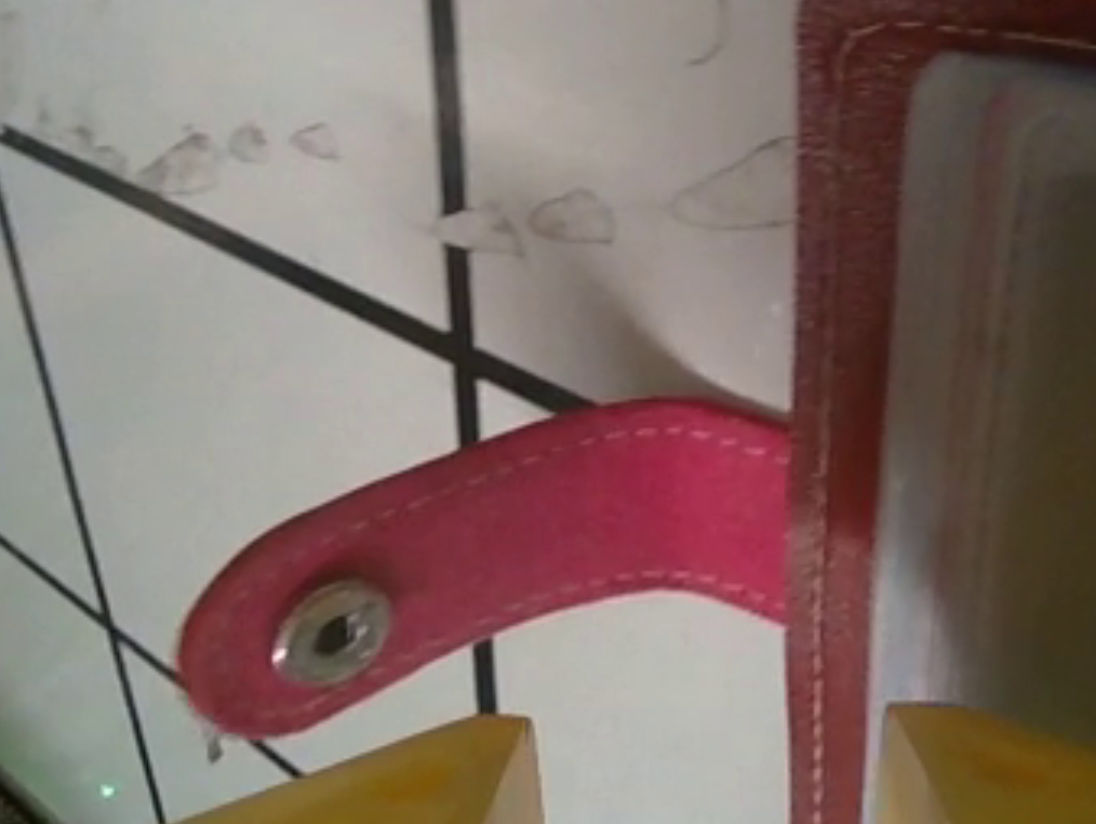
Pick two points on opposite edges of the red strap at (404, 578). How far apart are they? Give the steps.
Real size ≈ 5.1 cm
Edge pixels: (184, 630), (787, 490)
Size in pixels = √((787 − 184)² + (630 − 490)²) = 619 px
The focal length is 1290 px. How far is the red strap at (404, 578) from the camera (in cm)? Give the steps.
Distance = focal length × real size / size in pixels = 1290 × 5.1 / 619 = 10.6 cm
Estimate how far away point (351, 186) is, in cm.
13.6
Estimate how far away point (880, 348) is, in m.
0.095
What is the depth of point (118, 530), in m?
0.215
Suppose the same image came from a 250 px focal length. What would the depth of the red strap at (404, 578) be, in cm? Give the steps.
Distance = focal length × real size / size in pixels = 250 × 5.1 / 619 = 2.1 cm
